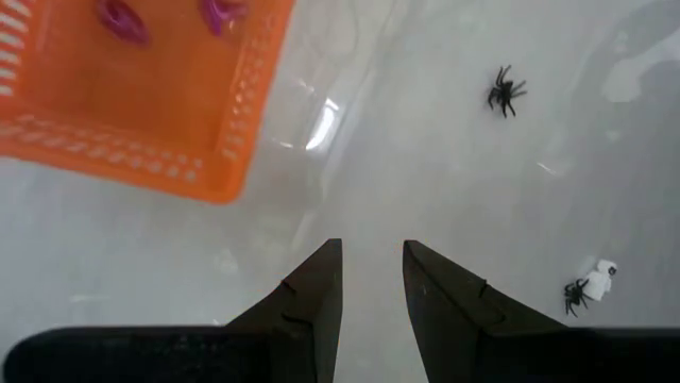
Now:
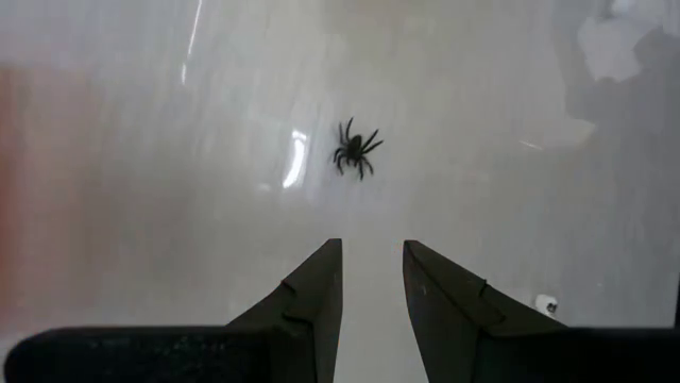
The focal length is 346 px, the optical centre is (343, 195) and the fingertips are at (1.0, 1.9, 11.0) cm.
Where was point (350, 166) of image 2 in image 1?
[499, 104]
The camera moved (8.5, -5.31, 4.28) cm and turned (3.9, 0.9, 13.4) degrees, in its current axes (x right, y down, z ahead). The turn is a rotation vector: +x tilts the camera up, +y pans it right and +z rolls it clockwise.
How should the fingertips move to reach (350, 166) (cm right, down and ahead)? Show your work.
Match in image 1: (499, 104)
Lens distortion: small
With the camera's turn undone = (499, 104) rotated by (-3.9, -0.9, -13.4) degrees = (468, 97)
Shift in x = 468 - 350 = 118 px
Pixels from centre = 468 - 343 = 125 px
Depth = (focal length · move right - pixels from centre · move ahead) / shift = (346 · 8.5 - 125 · 4.28) / 118 = (2941 - 535) / 118 = 2406 / 118 = 20.4 cm
Right of the camera = (x - centre x) · depth / focal length = (350 - 343) · 20.4 / 346 = 0.4 cm
Down from the camera = (y - centre y) · depth / focal length = (166 - 195) · 20.4 / 346 = -1.7 cm
Offset = (right, down, depth) - fingertips = (0.4, -1.7, 20.4) - (1.0, 1.9, 11.0) = (-0.6, -3.6, 9.4) cm
Between the fingers? no
